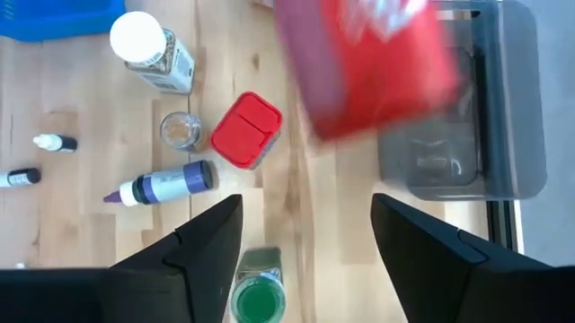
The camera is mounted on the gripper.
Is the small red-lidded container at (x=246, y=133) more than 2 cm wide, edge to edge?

Yes.

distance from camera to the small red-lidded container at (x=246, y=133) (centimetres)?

27.3

